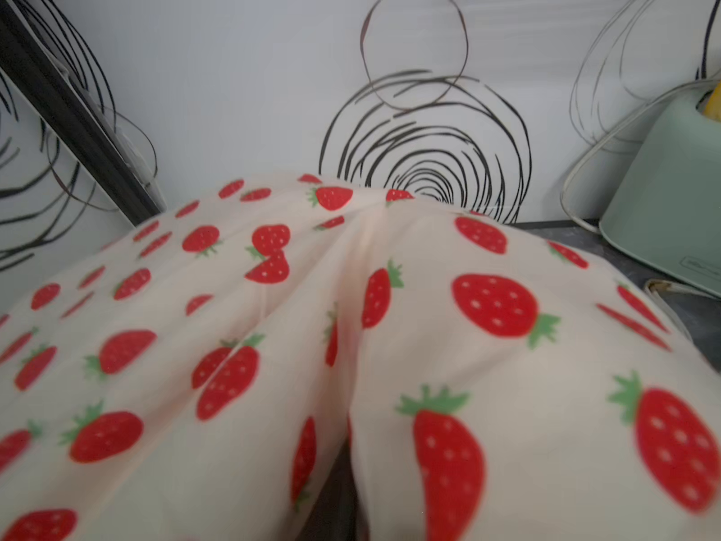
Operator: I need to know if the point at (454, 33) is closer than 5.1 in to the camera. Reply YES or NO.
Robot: NO
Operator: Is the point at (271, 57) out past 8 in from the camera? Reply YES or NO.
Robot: YES
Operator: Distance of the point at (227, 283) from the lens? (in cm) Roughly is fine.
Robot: approximately 13 cm
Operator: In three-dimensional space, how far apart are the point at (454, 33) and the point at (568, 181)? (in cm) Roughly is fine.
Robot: approximately 24 cm
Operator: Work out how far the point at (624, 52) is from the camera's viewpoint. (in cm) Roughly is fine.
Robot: approximately 30 cm
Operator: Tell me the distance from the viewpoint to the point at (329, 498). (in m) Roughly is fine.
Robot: approximately 0.07 m
